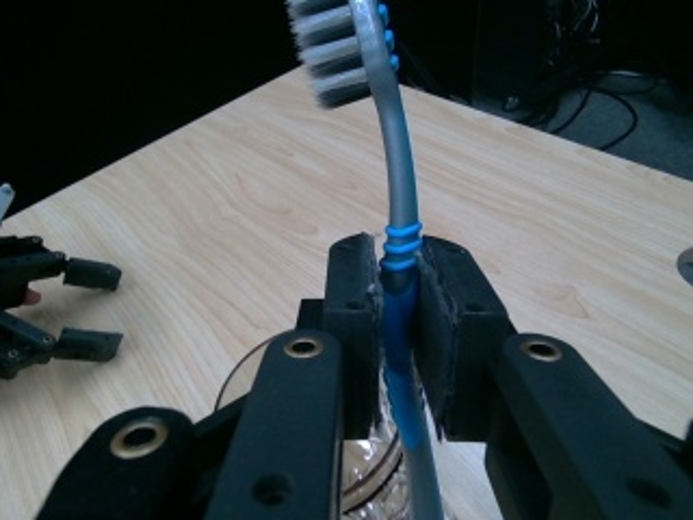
distance camera to point (286, 378): 0.066m
point (120, 401) depth value: 0.322m
point (61, 232) depth: 0.471m
point (358, 386) observed depth: 0.080m
